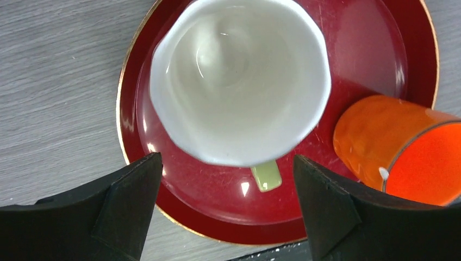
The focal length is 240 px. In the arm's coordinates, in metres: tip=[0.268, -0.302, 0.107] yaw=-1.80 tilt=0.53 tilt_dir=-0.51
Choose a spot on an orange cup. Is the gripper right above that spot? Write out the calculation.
Orange cup: pixel (397, 138)
Where the gripper would land: (213, 117)
Offset right in the picture ≈ 0.131 m
Offset up in the picture ≈ 0.003 m
Picture right, in the arm's axes = (cos(yaw), sin(yaw)) = (cos(-1.80), sin(-1.80)) = (-0.227, -0.974)
Picture up, in the arm's axes = (-sin(yaw), cos(yaw)) = (0.974, -0.227)
Move = offset right * picture right + offset up * picture up = 0.131 * (-0.227, -0.974) + 0.003 * (0.974, -0.227) = (-0.027, -0.128) m
New position = tip + move = (0.268, -0.302) + (-0.027, -0.128) = (0.241, -0.430) m
Distance to move = sqrt((-0.027)^2 + (-0.128)^2) = 0.131 m
Lined up (within 0.02 m)? 0.131 >= 0.02, so no
